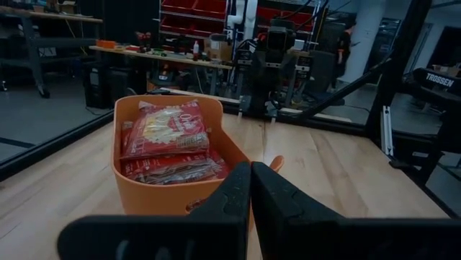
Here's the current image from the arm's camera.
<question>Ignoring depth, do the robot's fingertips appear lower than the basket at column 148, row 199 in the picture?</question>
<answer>no</answer>
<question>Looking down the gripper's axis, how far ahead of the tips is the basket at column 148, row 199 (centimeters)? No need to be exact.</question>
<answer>7</answer>
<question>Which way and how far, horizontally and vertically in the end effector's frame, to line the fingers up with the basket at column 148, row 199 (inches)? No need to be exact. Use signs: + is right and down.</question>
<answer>[-3, 3]</answer>
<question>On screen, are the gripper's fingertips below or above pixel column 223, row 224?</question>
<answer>above</answer>
